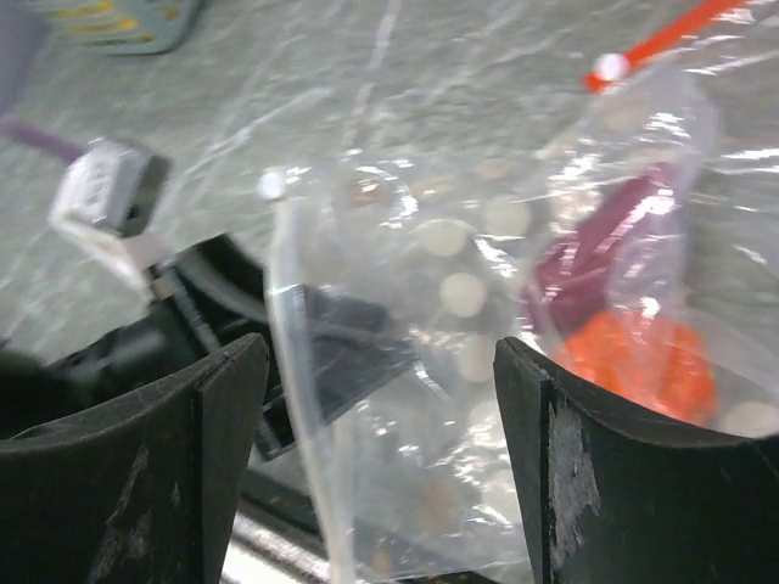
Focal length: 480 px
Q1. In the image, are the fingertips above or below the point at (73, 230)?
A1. Below.

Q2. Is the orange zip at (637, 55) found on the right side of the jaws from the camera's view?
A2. Yes.

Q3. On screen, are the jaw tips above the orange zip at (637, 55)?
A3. No.

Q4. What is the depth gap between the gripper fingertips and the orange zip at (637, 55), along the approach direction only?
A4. 0.222 metres.

